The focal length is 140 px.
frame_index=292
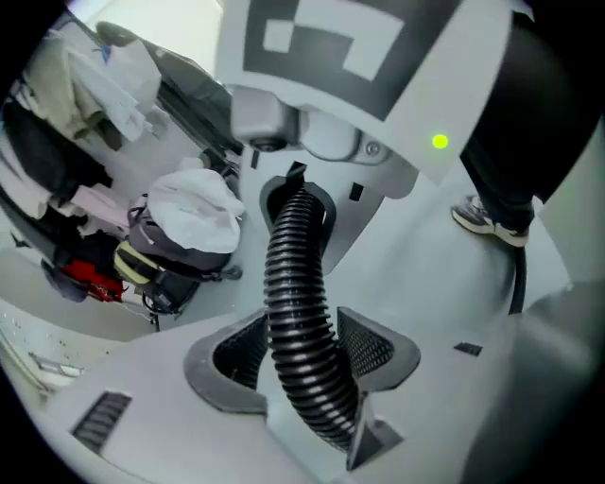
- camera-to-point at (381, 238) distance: 398 mm
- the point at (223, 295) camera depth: 540 mm
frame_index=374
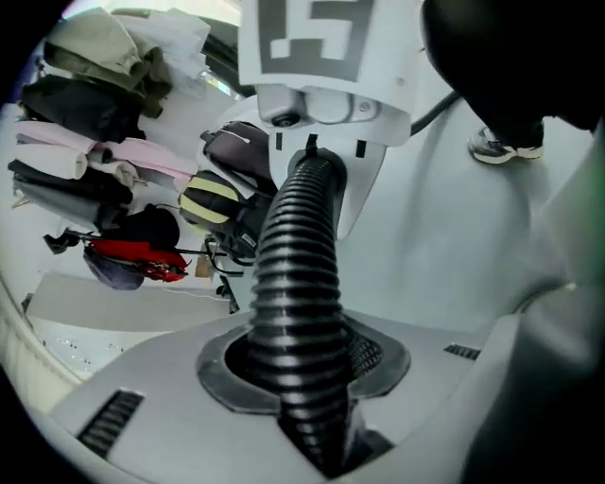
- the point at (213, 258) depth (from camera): 774 mm
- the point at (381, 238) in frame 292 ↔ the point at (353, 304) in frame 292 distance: 208 mm
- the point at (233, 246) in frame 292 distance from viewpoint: 514 mm
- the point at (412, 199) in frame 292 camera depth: 402 mm
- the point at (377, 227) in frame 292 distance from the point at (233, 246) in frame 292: 509 mm
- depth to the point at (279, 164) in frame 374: 125 mm
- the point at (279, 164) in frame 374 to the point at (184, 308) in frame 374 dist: 1361 mm
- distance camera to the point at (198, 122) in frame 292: 505 mm
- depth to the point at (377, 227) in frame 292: 417 mm
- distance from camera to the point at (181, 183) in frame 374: 530 mm
